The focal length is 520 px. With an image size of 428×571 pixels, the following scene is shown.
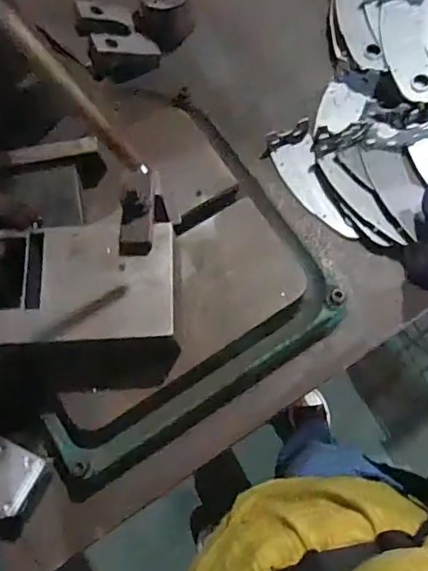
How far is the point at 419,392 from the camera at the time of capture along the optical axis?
1.331 metres

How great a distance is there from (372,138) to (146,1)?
0.363 m

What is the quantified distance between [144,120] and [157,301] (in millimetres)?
266

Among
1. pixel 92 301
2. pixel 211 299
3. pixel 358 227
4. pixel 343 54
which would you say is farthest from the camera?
pixel 343 54

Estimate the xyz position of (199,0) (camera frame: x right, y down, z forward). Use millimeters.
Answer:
(-17, -429, 804)

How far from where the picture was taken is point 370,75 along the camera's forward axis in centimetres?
72.2

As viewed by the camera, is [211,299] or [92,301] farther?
[211,299]

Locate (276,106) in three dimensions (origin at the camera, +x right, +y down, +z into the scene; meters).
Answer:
(0.091, -0.250, 0.731)

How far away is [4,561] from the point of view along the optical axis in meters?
0.555

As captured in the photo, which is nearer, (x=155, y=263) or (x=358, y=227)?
(x=155, y=263)

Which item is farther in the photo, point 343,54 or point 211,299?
point 343,54

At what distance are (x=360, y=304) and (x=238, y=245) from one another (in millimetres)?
180

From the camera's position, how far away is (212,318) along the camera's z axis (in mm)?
574

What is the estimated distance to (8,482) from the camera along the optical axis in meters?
0.542

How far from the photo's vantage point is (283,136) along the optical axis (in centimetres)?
70.4

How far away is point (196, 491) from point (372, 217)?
88.6cm

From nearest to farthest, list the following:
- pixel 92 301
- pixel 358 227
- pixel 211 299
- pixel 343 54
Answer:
pixel 92 301, pixel 211 299, pixel 358 227, pixel 343 54

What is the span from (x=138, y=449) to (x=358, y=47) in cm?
60.5

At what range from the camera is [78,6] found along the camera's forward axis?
73.8cm

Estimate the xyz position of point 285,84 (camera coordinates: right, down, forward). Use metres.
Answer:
(0.107, -0.289, 0.753)

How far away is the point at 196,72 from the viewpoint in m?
0.745

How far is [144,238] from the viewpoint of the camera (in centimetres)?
51.8

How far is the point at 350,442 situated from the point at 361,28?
3.098 feet
